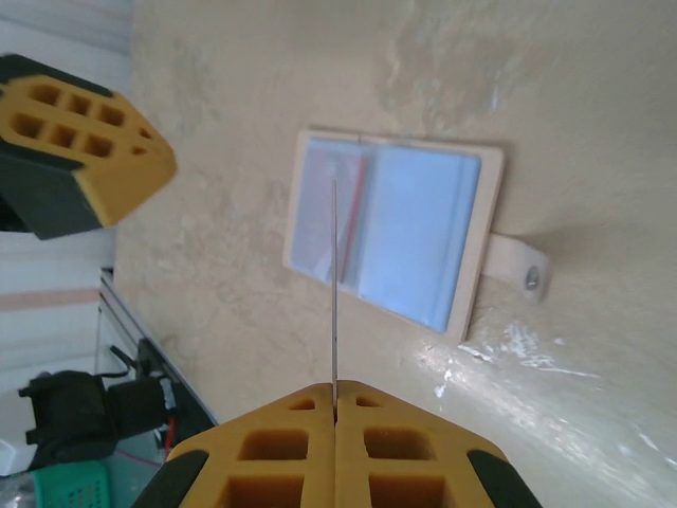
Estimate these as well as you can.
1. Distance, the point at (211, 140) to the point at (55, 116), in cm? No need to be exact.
27
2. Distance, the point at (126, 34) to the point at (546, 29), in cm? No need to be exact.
62
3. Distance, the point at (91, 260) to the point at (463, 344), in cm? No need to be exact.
68
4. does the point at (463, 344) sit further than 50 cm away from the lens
No.
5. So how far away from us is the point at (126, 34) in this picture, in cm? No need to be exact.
61
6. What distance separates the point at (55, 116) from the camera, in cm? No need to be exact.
16
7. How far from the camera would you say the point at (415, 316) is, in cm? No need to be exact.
24
